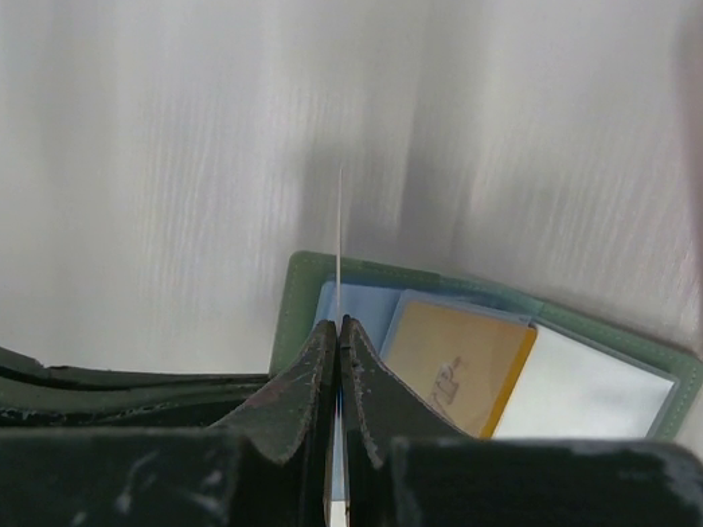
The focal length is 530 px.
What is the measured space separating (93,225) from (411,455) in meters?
0.297

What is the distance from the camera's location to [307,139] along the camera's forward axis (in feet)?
0.750

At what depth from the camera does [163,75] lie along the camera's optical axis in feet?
0.826

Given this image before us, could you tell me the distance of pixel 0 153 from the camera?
308 millimetres

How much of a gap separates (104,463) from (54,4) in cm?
31.2

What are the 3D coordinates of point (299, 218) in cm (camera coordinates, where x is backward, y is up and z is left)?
(-23.8, 2.0, 2.4)

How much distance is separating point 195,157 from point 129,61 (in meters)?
0.060

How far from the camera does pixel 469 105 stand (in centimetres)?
19.9

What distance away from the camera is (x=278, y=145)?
23.5 cm

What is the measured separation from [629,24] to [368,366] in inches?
5.94

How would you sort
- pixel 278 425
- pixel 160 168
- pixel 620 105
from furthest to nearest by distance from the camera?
pixel 160 168, pixel 620 105, pixel 278 425

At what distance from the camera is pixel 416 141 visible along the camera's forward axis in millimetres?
210

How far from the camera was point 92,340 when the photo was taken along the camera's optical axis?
30.8 cm

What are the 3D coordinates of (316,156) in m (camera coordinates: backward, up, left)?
(-0.228, 0.046, 0.015)

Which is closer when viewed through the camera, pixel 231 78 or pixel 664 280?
pixel 664 280

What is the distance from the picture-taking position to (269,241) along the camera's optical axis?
246mm

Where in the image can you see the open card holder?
(293, 295)

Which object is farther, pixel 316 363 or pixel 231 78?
pixel 231 78
